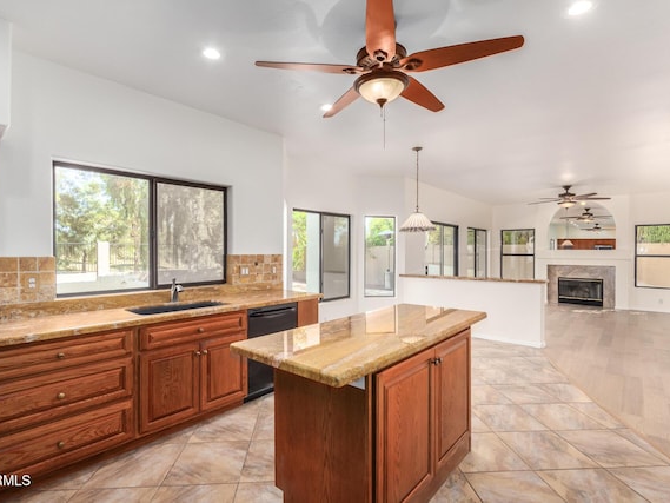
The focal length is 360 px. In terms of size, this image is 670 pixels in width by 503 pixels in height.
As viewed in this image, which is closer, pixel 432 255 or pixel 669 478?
pixel 669 478

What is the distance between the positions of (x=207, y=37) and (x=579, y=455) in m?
3.73

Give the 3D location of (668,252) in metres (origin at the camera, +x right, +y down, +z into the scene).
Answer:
(7.52, 0.03, 8.30)

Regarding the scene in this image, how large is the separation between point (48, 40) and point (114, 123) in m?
0.69

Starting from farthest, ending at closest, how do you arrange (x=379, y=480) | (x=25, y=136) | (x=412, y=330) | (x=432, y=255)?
(x=432, y=255) > (x=25, y=136) > (x=412, y=330) > (x=379, y=480)

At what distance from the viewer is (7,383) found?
1.90m

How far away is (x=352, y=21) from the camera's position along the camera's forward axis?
213 cm

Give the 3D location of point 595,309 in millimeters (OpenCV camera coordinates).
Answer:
(6183, 1378, 8683)

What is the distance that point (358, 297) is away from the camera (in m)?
6.47

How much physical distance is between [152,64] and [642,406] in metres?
5.03

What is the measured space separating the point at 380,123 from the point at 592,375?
3.68 meters

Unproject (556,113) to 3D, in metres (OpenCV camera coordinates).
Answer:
(2.20, -1.37, 3.63)

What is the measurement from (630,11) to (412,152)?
3.04 metres

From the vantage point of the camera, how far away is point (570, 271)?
944 centimetres

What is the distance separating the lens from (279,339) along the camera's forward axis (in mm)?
1804

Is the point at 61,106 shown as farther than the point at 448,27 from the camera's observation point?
Yes

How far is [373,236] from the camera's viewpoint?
6668 mm

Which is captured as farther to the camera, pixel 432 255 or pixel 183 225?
pixel 432 255

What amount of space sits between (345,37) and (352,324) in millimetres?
1822

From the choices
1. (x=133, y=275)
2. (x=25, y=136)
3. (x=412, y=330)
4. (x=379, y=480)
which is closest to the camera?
(x=379, y=480)

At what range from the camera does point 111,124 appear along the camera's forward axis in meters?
2.89

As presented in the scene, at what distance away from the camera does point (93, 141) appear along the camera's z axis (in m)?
2.79

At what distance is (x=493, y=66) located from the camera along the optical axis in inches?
107
